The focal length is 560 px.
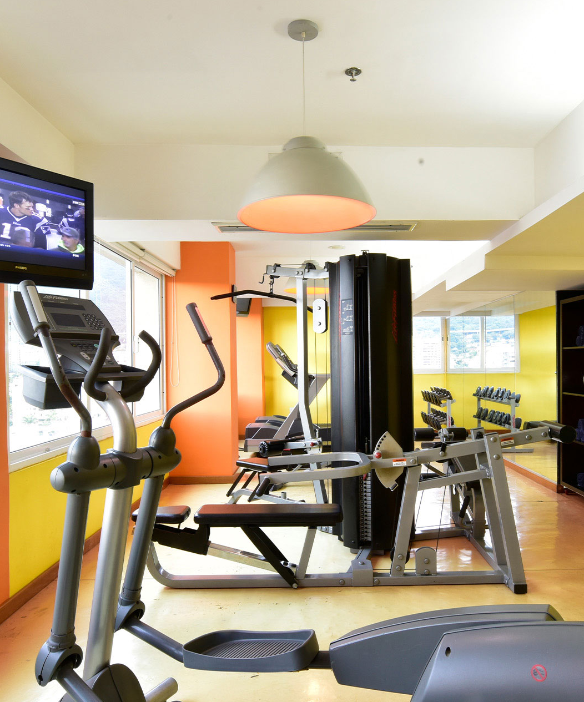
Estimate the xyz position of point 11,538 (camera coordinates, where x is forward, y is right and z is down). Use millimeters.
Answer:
(3186, -1565, 1051)

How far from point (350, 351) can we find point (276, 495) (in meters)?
2.33

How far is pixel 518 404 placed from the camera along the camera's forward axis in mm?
6599

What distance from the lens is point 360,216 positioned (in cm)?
277

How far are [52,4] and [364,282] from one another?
2.48m

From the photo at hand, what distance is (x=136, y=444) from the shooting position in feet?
6.21

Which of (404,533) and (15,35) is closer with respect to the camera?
(15,35)

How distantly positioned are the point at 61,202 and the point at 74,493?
1613mm

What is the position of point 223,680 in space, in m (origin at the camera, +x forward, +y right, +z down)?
(2.40, -0.29, 1.44)

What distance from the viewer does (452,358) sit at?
9.33m

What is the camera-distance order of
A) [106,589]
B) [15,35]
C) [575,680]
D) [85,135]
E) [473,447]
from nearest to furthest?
[575,680], [106,589], [15,35], [473,447], [85,135]

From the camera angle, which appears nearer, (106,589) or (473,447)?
(106,589)

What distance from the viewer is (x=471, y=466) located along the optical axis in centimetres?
402

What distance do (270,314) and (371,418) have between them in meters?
7.79

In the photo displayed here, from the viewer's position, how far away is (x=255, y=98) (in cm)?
336

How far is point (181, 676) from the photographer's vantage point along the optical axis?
2438mm

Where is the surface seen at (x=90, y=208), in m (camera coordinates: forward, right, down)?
(2.88, -1.00, -0.71)

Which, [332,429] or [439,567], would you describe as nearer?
[439,567]

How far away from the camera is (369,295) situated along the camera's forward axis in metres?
4.09

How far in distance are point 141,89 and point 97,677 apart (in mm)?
2948

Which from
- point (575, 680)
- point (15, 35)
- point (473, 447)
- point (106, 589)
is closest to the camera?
point (575, 680)

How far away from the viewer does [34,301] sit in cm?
176

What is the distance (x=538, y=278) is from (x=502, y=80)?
2.54 metres
